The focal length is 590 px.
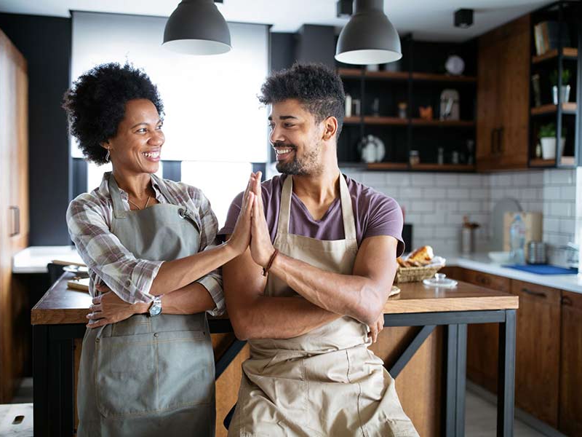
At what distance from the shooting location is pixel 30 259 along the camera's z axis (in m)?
4.47

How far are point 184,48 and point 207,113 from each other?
201 cm

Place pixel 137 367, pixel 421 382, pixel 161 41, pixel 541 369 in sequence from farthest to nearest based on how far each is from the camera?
pixel 161 41 > pixel 541 369 > pixel 421 382 > pixel 137 367

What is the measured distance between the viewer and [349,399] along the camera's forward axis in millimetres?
1862

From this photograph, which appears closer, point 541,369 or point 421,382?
point 421,382

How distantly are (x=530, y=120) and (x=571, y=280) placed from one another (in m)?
1.36

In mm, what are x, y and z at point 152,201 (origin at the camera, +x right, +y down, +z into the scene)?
(-450, -56, 1905)

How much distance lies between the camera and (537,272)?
4029mm

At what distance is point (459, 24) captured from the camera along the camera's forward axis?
15.1 ft

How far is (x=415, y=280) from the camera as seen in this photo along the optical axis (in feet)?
8.87

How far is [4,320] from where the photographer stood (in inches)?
154

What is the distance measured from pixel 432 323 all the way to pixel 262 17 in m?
3.29

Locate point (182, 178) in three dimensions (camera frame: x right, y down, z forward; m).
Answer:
(-0.94, -0.35, 5.13)

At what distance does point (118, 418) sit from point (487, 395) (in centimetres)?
345

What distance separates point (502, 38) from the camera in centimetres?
489

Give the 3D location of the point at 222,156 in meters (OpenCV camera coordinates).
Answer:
(-0.58, -0.53, 5.00)

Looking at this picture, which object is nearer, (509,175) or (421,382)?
(421,382)

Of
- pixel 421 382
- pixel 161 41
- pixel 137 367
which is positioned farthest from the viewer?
pixel 161 41

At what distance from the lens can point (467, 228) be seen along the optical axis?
5318 millimetres

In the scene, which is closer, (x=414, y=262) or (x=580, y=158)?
(x=414, y=262)

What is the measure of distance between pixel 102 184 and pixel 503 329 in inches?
65.6

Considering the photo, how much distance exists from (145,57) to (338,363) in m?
3.72

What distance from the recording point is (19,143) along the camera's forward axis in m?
4.42
